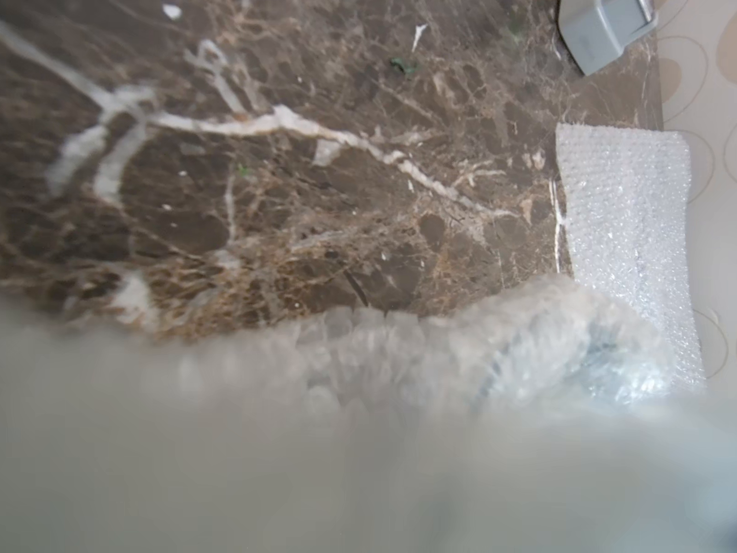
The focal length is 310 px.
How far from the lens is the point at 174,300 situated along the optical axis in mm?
86

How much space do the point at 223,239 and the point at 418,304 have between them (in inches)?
3.25

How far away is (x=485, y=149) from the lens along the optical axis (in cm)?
16.9

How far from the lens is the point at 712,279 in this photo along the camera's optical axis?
1.300ft

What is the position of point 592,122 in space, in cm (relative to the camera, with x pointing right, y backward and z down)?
(18.3, -25.1, -11.7)

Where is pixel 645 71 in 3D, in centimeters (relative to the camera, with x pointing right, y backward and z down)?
(30.2, -33.5, -20.9)

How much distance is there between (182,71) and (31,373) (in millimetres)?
81

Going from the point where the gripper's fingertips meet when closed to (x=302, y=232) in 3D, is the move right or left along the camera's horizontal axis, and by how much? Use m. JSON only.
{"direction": "left", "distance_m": 0.024}

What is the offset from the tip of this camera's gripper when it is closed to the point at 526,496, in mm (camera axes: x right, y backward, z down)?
(65, -33, 35)

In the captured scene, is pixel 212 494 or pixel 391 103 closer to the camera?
pixel 212 494

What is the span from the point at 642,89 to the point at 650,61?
0.05m

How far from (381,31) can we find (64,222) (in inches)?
5.06

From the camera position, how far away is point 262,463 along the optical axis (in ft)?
0.27

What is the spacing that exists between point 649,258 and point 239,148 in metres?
0.39

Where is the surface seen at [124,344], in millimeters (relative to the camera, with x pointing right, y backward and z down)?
(-63, -80, 16)

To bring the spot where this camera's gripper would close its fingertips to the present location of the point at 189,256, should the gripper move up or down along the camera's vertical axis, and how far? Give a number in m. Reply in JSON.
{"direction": "up", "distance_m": 0.056}

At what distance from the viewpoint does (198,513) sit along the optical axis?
8.2 cm

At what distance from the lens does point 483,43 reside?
0.17m

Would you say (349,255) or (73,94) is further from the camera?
(349,255)

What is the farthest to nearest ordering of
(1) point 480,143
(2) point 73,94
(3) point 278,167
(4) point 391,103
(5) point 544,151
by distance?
(5) point 544,151, (1) point 480,143, (4) point 391,103, (3) point 278,167, (2) point 73,94

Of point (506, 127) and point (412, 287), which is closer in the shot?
point (412, 287)

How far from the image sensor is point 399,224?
0.13m

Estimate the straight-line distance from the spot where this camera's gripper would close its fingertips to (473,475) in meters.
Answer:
0.06

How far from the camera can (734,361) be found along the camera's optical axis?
39.1cm

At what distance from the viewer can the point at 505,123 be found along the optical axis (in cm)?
18.0

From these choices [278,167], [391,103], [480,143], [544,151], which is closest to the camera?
[278,167]

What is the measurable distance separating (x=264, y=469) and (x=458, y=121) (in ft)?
0.53
